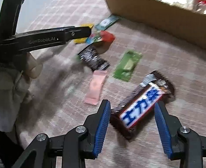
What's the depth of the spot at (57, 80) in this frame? 22.3 centimetres
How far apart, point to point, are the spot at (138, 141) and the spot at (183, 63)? 11.5 centimetres
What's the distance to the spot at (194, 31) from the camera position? 13.4 centimetres
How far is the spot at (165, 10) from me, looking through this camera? 14.0 centimetres
